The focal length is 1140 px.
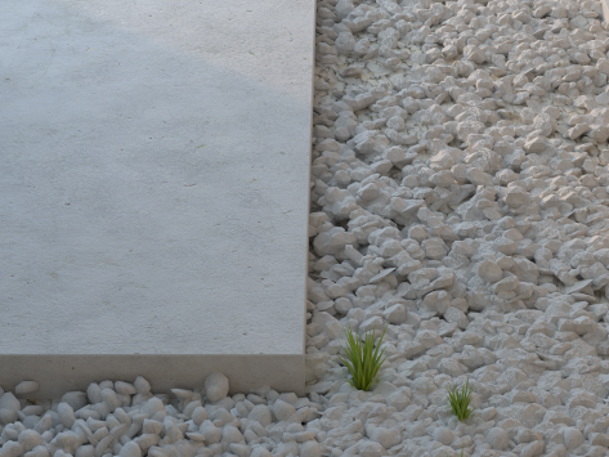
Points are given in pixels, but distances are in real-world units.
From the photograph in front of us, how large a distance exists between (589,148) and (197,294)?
1118 millimetres

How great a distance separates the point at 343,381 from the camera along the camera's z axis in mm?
2084

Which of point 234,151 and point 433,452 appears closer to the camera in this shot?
point 433,452

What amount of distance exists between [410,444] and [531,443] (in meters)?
0.21

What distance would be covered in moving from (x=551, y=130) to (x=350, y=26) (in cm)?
73

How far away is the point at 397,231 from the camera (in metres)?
2.45

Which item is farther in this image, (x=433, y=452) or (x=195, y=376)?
(x=195, y=376)

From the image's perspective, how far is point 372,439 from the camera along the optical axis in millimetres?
1968

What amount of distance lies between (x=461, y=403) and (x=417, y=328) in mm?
270

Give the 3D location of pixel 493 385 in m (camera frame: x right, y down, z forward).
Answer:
(0.35, 0.29, 2.07)

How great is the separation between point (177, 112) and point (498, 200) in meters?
0.79

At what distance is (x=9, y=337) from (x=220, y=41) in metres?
1.21

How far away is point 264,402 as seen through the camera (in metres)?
2.06

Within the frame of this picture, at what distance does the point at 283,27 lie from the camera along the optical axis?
121 inches

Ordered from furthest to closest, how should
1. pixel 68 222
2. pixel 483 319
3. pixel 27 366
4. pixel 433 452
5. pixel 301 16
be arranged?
pixel 301 16, pixel 68 222, pixel 483 319, pixel 27 366, pixel 433 452

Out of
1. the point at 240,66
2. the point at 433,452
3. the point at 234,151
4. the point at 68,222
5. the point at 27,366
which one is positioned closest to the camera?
the point at 433,452

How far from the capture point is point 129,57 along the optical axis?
117 inches

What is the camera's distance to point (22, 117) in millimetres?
2729

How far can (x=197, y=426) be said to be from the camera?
201cm

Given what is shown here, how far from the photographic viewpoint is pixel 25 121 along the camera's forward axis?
2.71 m

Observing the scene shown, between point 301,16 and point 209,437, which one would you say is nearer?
point 209,437

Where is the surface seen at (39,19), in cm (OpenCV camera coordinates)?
(-72, -56, 315)

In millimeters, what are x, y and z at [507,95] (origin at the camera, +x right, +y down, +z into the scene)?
(525, -340, 2958)
